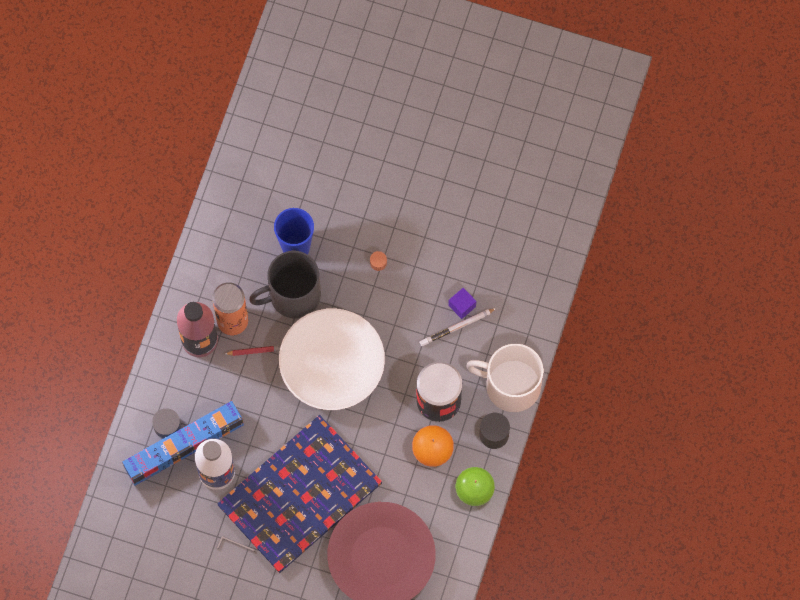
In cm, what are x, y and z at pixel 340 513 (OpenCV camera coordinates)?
(-9.8, 35.0, 515.1)

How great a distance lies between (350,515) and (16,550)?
0.887m

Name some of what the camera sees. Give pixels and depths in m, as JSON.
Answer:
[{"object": "box", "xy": [182, 443], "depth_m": 5.158}, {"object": "bottle", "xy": [214, 464], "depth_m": 5.064}]

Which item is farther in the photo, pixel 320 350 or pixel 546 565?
pixel 546 565

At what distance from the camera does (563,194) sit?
5330mm

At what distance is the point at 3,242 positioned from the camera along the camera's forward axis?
234.00 inches

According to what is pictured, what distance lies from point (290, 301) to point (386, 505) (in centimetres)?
37.1

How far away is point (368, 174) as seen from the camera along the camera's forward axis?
534.1 cm

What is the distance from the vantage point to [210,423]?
16.954 feet

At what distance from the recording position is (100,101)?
6.028 meters

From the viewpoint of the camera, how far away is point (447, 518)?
203.22 inches

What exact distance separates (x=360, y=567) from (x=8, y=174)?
128.2 centimetres

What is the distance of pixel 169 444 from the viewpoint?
515.7 centimetres

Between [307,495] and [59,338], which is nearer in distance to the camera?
[307,495]

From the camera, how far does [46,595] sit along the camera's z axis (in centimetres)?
574.1

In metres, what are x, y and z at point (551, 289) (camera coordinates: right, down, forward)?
(0.255, -0.018, 5.279)

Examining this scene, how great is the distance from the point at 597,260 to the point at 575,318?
0.122 metres
